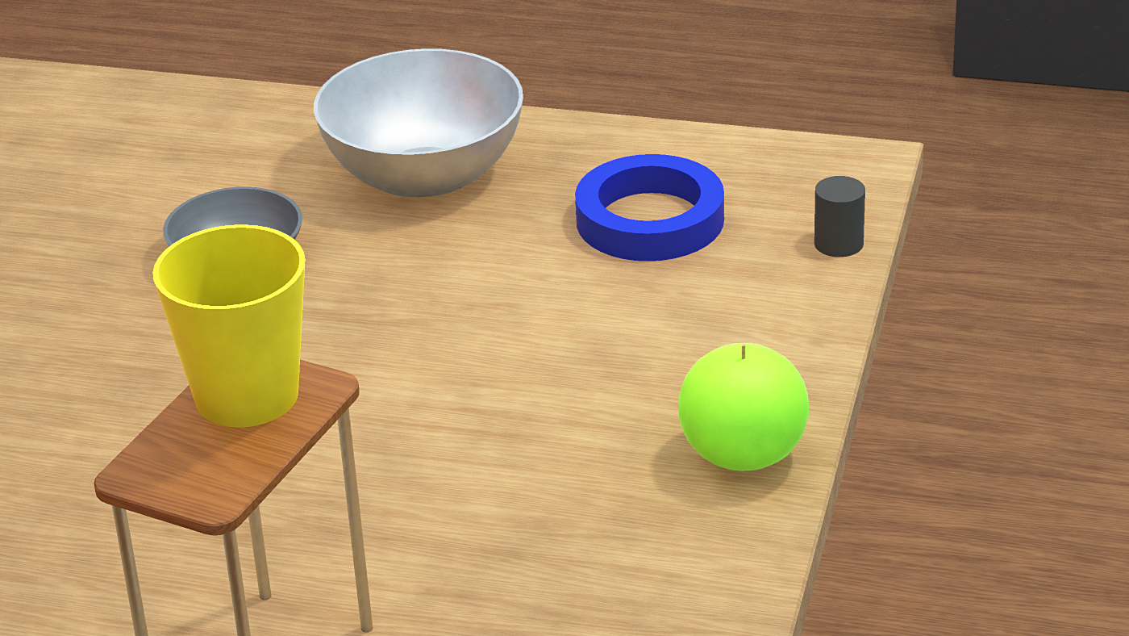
**Distance, the cylinder at (839, 216) to the bowl at (419, 119)?**
0.37 m

**If I'm looking through this camera, how far away is the cylinder at (839, 216)?**
1.86 m

**Given the bowl at (419, 119) and the surface at (922, 272), return the one closer to the camera.**
The bowl at (419, 119)

**Is it the case that the surface at (119, 128) is closer to the camera than the cup at (237, 340)? (Y/N)**
N

**Which is nearer to us in this shot, the surface at (776, 461) or the surface at (776, 2)?**
The surface at (776, 461)

**The surface at (405, 151) is how far from the camera?**
2.02 m

